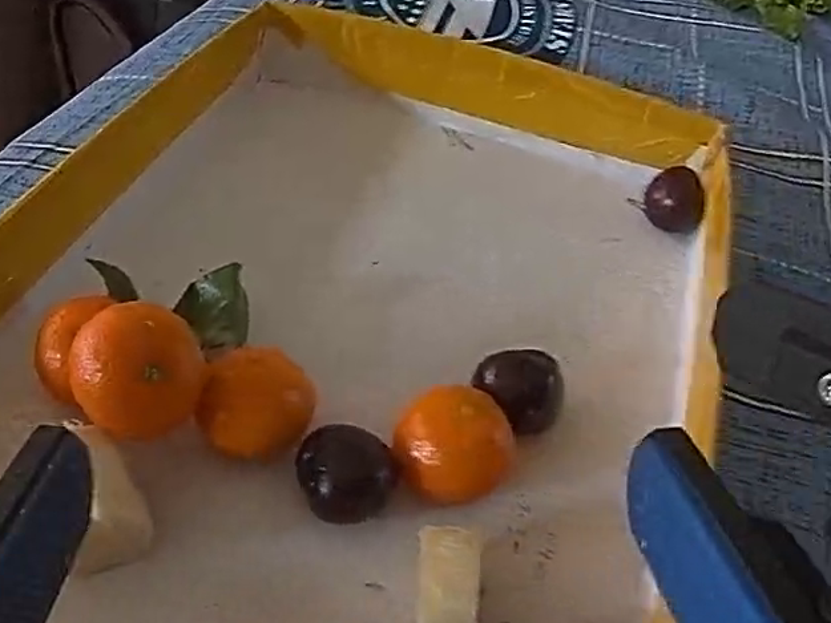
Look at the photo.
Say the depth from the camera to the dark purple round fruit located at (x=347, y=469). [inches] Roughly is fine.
8 in from the camera.

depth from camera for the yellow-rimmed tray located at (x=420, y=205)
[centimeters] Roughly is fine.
33 cm, roughly.

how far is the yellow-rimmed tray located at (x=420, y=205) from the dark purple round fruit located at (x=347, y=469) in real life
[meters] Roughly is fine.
My estimate is 0.14 m.

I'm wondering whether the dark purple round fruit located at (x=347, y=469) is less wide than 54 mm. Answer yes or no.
Yes

